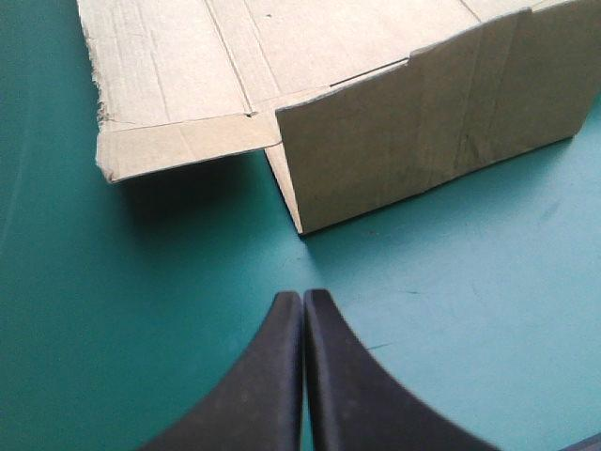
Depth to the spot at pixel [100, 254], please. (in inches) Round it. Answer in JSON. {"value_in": 11}
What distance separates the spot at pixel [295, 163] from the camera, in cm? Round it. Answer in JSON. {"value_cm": 21}
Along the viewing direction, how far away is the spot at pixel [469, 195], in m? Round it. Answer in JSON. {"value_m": 0.26}
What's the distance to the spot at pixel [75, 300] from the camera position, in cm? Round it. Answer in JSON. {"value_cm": 26}
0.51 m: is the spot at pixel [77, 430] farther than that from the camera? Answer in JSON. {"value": false}
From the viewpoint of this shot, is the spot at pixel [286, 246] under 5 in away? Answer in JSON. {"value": false}
